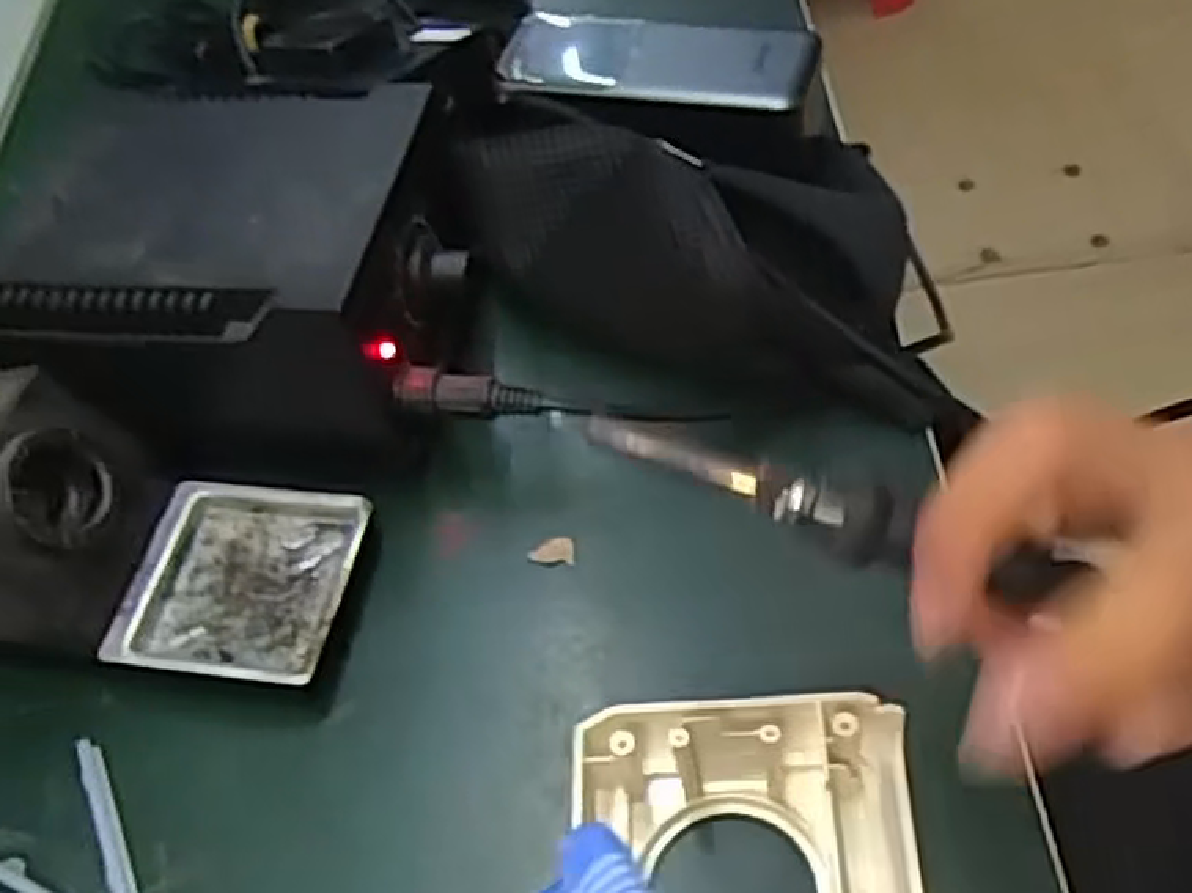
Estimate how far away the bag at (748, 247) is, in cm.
44.7
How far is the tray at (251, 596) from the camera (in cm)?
40.1
